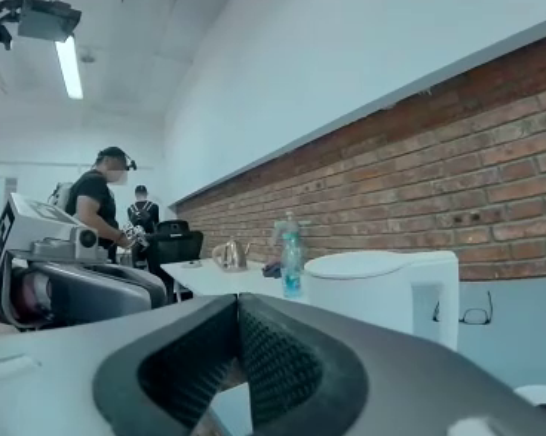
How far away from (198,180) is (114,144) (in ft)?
6.77

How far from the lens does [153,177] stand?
3.32 meters

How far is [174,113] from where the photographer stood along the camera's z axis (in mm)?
2887

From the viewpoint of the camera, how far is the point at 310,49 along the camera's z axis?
0.90 m

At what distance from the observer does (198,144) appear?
6.976ft

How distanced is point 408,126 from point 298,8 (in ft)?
2.82

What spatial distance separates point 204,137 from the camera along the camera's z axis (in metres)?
1.98

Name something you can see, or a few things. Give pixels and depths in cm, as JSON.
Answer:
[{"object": "kettle", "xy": [386, 289], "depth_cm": 24.2}]

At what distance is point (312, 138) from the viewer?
3.471ft

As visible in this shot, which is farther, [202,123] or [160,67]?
[160,67]

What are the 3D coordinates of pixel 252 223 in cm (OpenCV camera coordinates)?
(-14.7, 4.0, 165.5)

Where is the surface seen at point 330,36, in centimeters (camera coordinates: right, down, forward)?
(28.1, -79.3, 79.9)

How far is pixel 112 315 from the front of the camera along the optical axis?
4.57 inches

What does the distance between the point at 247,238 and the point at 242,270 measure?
446mm

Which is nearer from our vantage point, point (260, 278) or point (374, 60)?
point (374, 60)

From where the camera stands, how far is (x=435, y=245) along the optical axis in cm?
72.3

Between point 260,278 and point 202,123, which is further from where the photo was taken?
point 202,123

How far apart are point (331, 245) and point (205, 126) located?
63.12 inches
